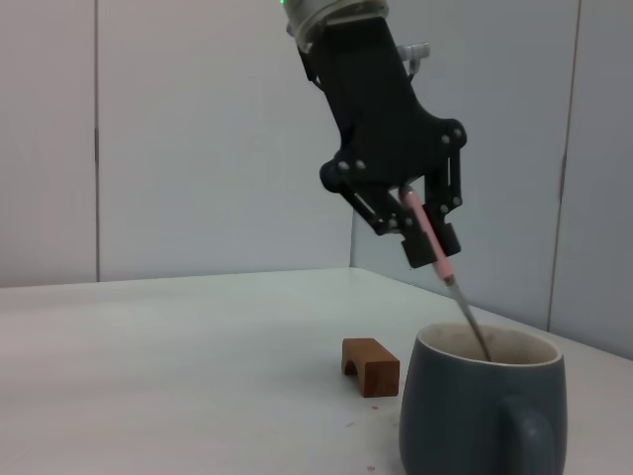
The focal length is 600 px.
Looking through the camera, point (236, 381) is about 49 cm away.
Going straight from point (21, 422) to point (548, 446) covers 33 cm.
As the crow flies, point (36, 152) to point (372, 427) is 60 cm.
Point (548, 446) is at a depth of 27 cm.
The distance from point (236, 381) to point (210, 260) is 44 cm.
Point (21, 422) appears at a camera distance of 40 cm.
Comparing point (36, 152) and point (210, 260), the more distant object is point (210, 260).
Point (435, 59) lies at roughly 83 cm from the camera.
